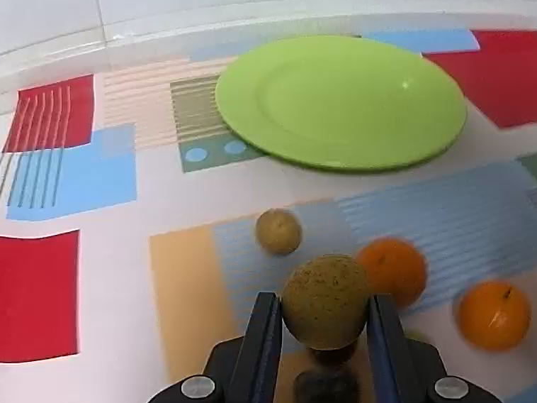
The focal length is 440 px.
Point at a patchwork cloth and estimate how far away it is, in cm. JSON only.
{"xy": [21, 296], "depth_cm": 21.5}
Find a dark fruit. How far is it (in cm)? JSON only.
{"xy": [327, 396], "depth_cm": 17.6}
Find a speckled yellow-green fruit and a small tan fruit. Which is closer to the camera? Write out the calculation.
Speckled yellow-green fruit: at (326, 300), depth: about 11.6 cm
Small tan fruit: at (278, 231), depth: about 24.8 cm
Depths: 11.6 < 24.8
Answer: speckled yellow-green fruit
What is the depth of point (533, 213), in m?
0.30
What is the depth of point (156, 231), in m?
0.27
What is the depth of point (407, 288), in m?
0.21
